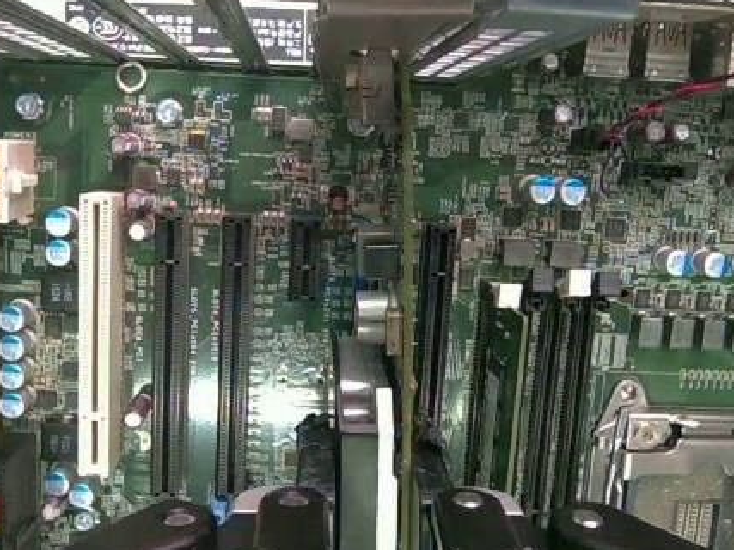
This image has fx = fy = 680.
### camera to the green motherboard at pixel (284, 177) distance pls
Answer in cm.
20.7 centimeters from the camera.

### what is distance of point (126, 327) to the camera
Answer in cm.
Estimated at 21.0 centimeters.

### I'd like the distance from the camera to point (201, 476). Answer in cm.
Roughly 22.1 centimeters from the viewpoint.

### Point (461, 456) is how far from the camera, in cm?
It's about 22.7 centimeters away.

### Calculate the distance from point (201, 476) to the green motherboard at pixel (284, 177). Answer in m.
It comes to 0.101 meters.

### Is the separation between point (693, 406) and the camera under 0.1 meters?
No

